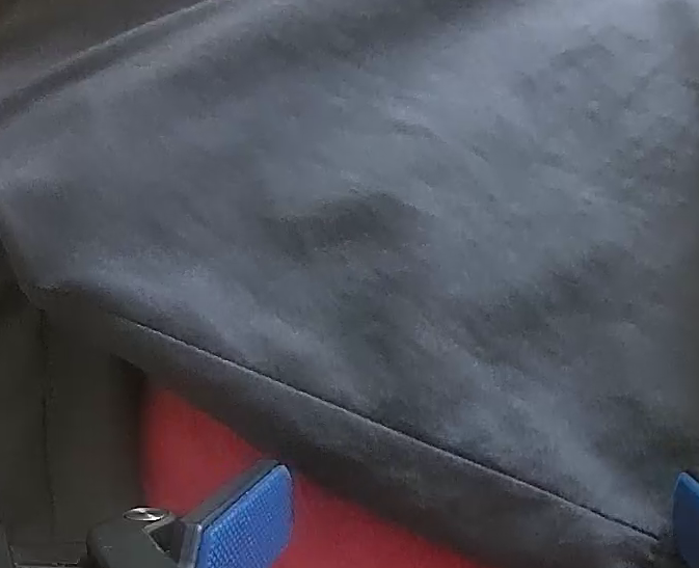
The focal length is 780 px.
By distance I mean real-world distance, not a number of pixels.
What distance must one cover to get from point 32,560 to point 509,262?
128 mm

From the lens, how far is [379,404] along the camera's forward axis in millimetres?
170

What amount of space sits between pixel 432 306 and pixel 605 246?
0.151ft

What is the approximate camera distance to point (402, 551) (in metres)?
0.163

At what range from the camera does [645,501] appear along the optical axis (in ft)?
0.488

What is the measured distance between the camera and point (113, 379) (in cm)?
18.9

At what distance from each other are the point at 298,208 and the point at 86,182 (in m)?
0.062

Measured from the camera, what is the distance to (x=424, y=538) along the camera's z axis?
0.162 metres

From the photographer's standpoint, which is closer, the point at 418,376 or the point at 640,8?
the point at 418,376

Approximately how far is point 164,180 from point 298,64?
53 millimetres

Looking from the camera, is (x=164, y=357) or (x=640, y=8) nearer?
(x=164, y=357)

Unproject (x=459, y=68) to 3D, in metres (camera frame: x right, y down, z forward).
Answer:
(0.031, -0.063, 0.219)

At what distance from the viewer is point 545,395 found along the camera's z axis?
0.545 feet

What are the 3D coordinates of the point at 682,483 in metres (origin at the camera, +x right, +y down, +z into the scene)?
(0.060, 0.037, 0.128)

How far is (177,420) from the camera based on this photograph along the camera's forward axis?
18.6cm

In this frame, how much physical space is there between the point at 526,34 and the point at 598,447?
130 millimetres

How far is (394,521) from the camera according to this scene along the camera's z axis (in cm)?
16.4

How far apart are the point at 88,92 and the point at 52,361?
0.275 ft

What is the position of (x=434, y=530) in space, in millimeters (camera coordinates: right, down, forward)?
(17, 53, 159)

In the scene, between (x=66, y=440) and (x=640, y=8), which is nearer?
(x=66, y=440)

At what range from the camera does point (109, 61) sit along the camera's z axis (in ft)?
0.759
